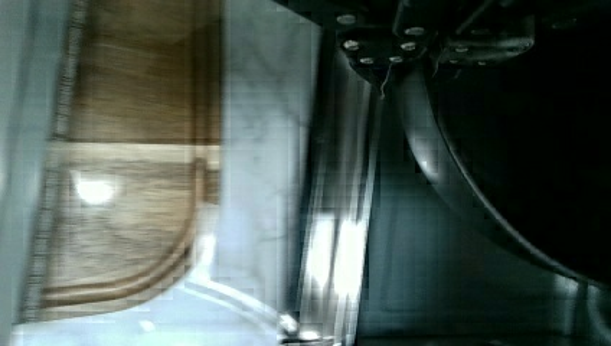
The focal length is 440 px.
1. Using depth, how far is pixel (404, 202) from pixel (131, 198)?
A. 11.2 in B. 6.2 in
B. 6.2 in
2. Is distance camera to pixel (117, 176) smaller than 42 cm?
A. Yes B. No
A. Yes
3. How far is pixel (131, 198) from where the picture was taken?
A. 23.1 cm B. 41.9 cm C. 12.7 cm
A. 23.1 cm
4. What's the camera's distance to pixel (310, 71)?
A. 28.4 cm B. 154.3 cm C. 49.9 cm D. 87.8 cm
A. 28.4 cm
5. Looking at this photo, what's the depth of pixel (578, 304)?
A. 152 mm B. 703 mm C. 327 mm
C. 327 mm
